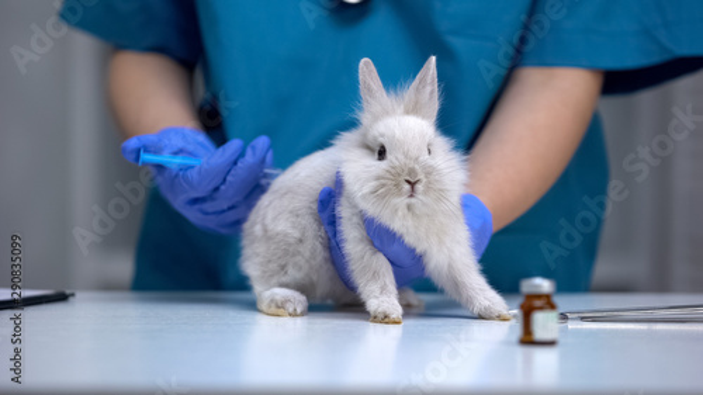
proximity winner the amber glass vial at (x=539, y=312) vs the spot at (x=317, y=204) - the amber glass vial at (x=539, y=312)
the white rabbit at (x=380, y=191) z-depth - 31.3 in
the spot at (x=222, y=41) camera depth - 42.0 in
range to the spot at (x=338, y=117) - 40.8 in
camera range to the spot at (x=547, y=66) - 41.2 in
